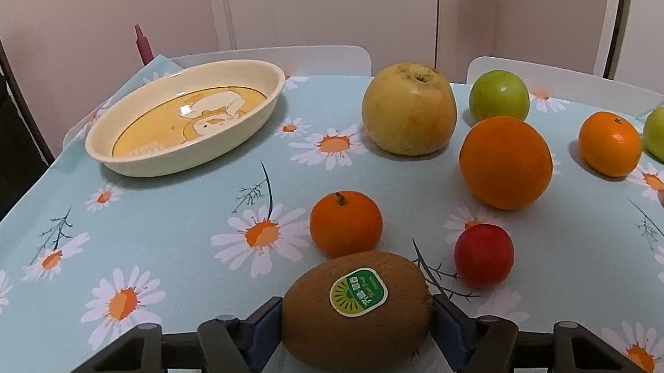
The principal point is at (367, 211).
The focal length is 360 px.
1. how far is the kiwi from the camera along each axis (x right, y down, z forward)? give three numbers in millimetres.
-1, 34, 123
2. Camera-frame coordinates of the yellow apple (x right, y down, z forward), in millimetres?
34, -74, 231
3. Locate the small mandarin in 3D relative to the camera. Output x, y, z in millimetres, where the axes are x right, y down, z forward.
-6, 1, 181
